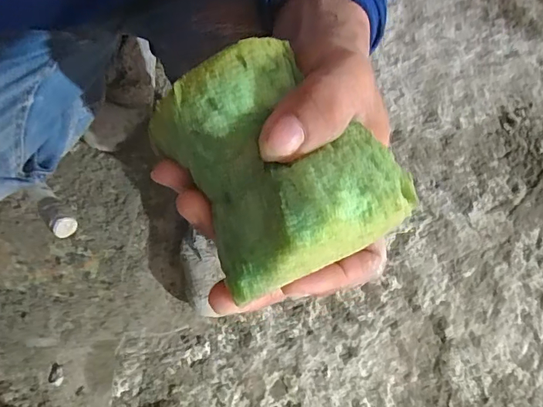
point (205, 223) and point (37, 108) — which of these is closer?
point (205, 223)

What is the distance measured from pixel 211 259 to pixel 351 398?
29.2 centimetres

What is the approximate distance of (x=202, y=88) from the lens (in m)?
0.180

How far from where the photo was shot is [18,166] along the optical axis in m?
0.468

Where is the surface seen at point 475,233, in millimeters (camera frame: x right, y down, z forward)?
(344, 50, 777)

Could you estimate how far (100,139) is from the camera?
71.0cm

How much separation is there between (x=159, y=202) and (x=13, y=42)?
34.2cm

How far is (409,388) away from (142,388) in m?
0.402

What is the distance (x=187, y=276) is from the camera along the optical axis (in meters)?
0.663

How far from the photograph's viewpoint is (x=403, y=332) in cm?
71.3

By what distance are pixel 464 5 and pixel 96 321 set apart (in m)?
0.878

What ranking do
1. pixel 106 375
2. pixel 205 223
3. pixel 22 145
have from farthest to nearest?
pixel 106 375 → pixel 22 145 → pixel 205 223

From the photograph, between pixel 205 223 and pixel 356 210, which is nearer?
pixel 356 210

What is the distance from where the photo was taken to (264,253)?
16.4cm

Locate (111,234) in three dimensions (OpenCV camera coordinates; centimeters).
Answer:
(-25.2, 4.9, 71.4)

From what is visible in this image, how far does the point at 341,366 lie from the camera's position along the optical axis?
687 mm

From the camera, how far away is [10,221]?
0.712 metres

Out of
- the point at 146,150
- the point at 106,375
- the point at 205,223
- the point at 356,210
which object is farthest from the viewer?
the point at 146,150

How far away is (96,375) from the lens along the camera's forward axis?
657 mm

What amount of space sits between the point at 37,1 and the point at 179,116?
7.67 inches

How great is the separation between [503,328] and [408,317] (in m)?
0.149

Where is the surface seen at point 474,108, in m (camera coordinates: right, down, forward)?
(0.370, -0.174, 0.839)
